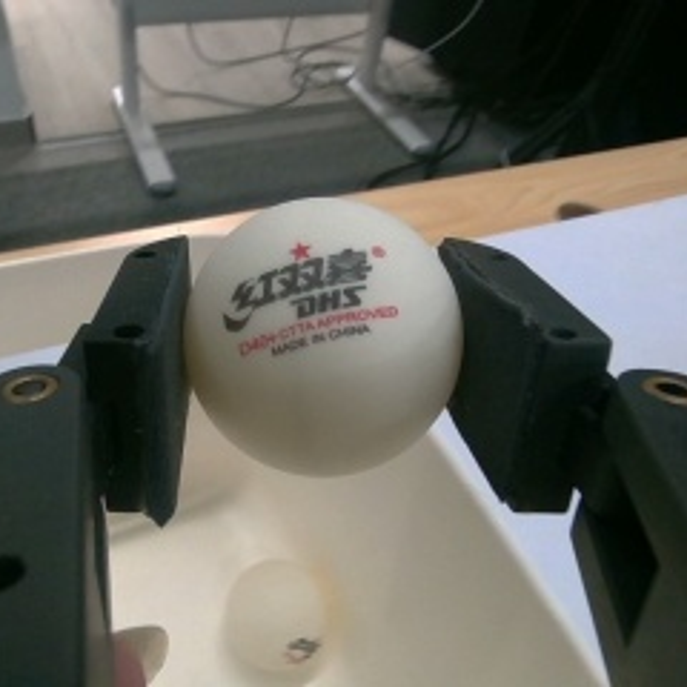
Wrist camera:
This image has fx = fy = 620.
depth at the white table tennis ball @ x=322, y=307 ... 92 mm
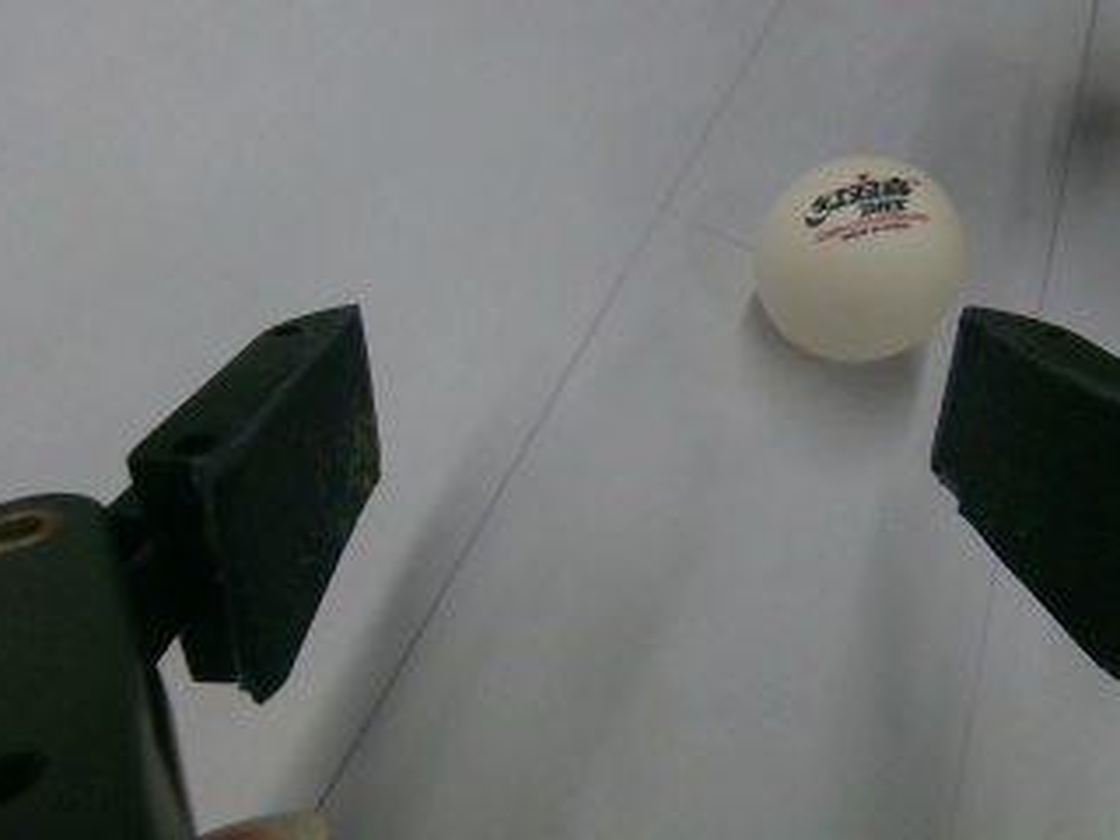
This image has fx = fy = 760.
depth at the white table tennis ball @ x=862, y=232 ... 132 mm
